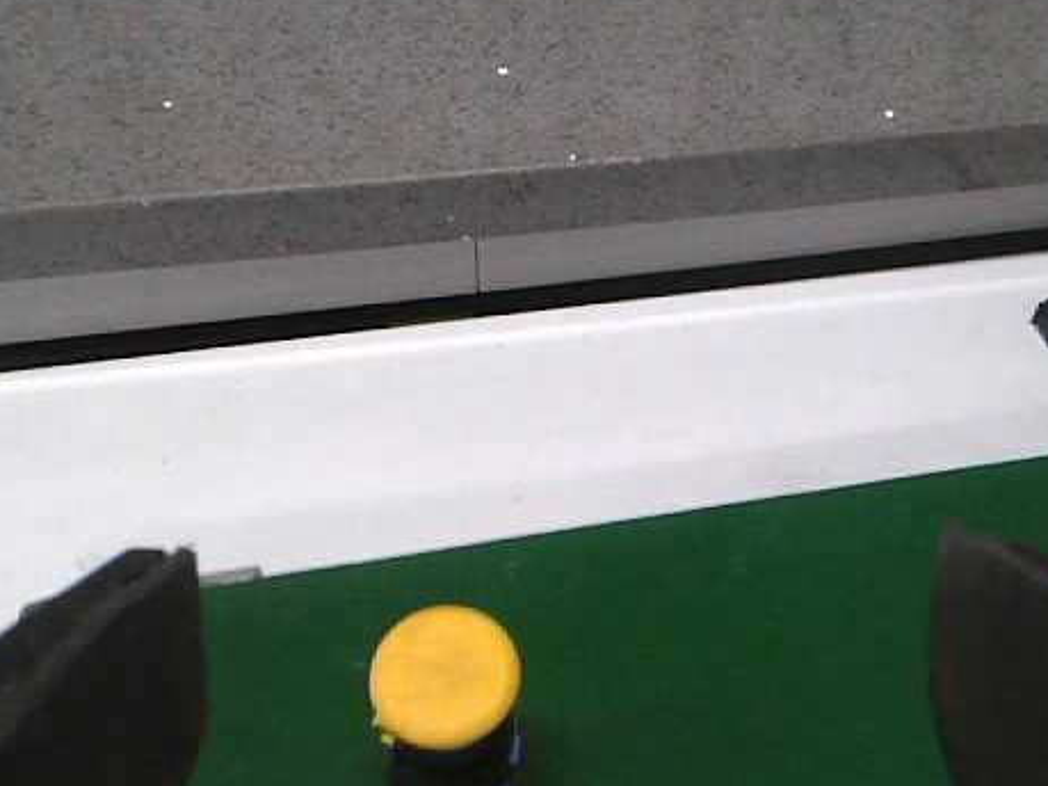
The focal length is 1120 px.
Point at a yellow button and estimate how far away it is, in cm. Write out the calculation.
Position in the image: (444, 668)
Edge pixels: (371, 676), (519, 676)
Apparent size = 519 - 371 = 148 px
Real size ≈ 3.8 cm
Distance from the camera = focal length × real size / apparent size = 1120 × 3.8 / 148 = 28.8 cm
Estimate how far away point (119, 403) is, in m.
0.528
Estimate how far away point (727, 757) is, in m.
0.348
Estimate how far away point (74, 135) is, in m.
0.510
